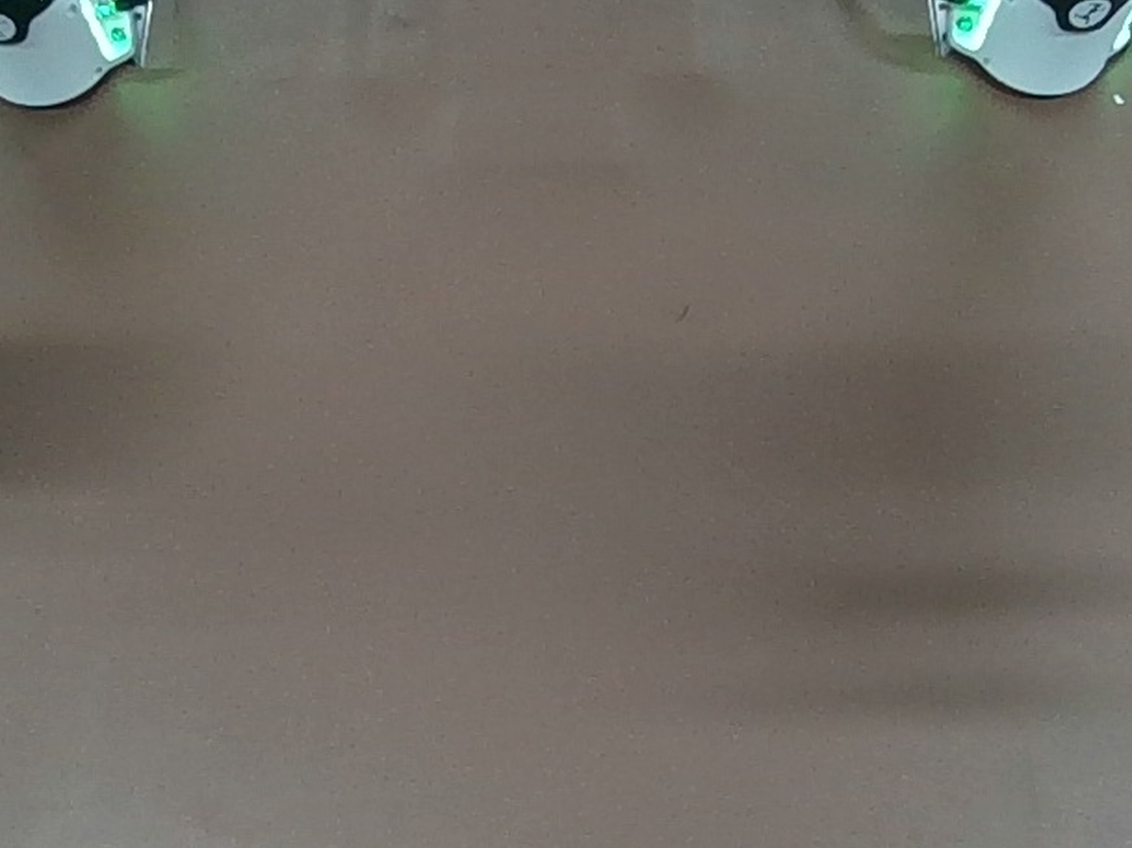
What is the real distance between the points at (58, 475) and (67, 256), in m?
0.238
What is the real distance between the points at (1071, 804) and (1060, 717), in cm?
7.2
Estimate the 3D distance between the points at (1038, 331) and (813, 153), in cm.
28.8
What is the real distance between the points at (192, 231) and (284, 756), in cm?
54.0
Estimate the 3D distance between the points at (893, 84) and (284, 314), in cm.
67.8
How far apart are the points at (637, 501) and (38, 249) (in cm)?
65.8
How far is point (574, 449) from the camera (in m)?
1.150
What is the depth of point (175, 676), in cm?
108.3
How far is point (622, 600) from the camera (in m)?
1.097
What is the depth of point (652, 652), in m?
1.075
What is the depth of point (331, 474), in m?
1.145
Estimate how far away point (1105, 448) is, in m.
1.135
